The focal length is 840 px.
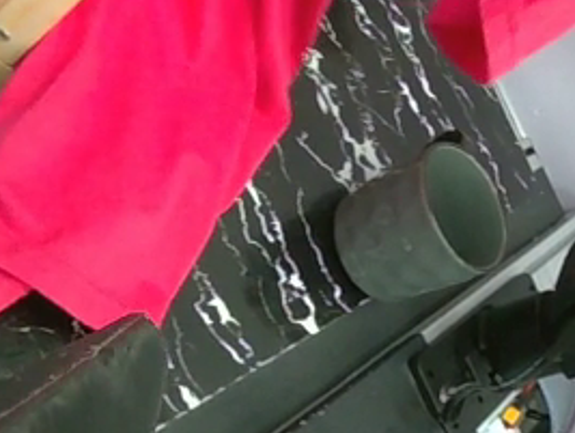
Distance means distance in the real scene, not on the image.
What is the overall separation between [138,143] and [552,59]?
0.565 metres

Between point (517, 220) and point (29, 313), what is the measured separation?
492mm

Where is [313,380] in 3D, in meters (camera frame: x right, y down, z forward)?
(0.017, 0.101, 0.522)

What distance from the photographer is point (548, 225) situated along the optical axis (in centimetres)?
82.4

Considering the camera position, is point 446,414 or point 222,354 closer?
point 222,354

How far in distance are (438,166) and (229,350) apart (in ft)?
0.618

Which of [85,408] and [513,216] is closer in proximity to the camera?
[85,408]

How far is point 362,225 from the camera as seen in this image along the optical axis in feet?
1.819

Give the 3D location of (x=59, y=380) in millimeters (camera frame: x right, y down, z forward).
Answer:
(-28, 20, 110)

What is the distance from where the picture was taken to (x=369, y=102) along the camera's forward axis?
662mm

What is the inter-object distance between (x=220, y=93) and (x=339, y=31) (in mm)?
205

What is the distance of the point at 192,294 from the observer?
0.479 m

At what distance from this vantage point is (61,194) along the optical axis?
15.94 inches

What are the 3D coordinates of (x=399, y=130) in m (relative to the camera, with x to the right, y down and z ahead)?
(0.091, -0.070, 0.677)

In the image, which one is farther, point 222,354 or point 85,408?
point 222,354

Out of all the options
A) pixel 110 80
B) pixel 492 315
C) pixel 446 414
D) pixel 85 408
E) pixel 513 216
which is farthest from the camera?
pixel 513 216

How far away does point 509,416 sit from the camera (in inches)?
24.97

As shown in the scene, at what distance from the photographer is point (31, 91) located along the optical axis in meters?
0.405

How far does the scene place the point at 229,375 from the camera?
18.77 inches

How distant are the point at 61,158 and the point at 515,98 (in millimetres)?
609

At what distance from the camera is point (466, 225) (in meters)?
0.574

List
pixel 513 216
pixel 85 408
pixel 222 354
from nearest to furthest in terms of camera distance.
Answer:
pixel 85 408 → pixel 222 354 → pixel 513 216

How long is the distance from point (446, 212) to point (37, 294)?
0.918 ft
